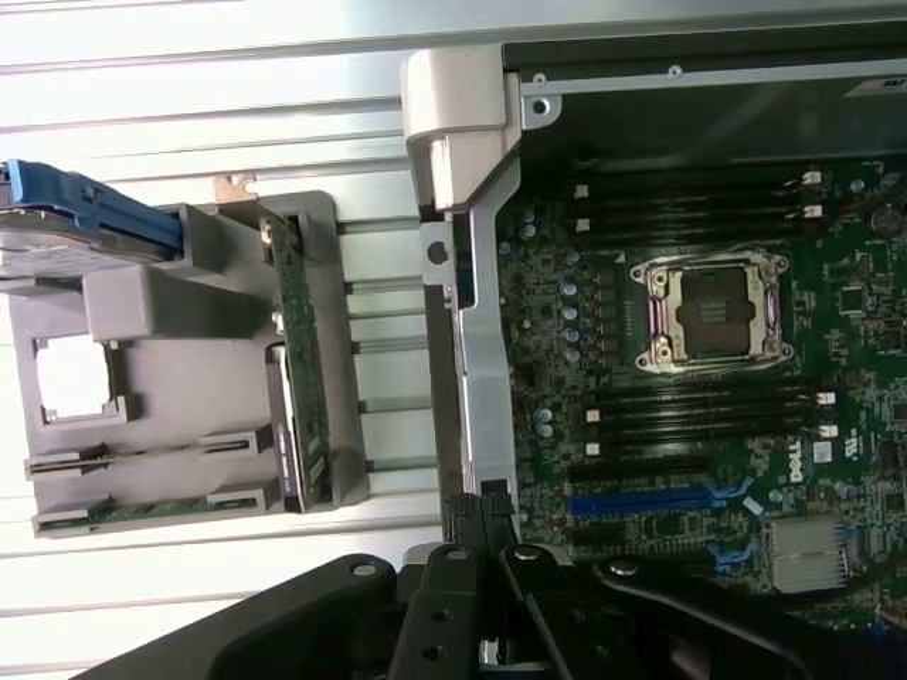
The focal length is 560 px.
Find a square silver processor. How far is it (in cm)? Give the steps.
Location: (713, 303)
Edges: (648, 315), (779, 309)
Apparent span = sqrt((779 - 648)^2 + (315 - 309)^2) = 131 px
Physical span ≈ 8.4 cm
Depth = focal length * physical span / apparent span = 560 * 8.4 / 131 = 35.9 cm
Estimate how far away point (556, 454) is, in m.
0.355
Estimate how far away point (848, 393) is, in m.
0.357
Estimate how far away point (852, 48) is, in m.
0.219
